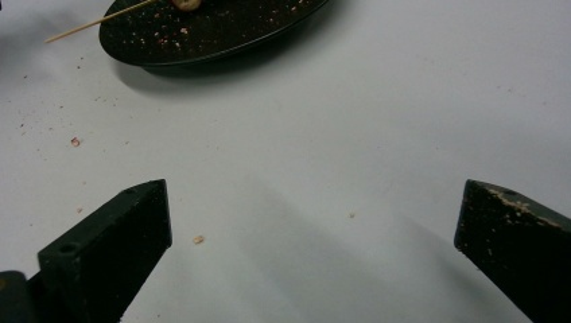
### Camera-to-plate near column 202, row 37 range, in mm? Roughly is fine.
215 mm

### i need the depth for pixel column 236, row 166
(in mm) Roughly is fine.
153 mm

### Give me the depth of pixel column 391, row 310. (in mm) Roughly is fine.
101 mm

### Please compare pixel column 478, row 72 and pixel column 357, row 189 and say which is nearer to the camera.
pixel column 357, row 189

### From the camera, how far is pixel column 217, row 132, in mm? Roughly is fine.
170 mm

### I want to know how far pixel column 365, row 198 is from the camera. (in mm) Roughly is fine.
127 mm

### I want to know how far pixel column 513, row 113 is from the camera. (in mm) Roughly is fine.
136 mm

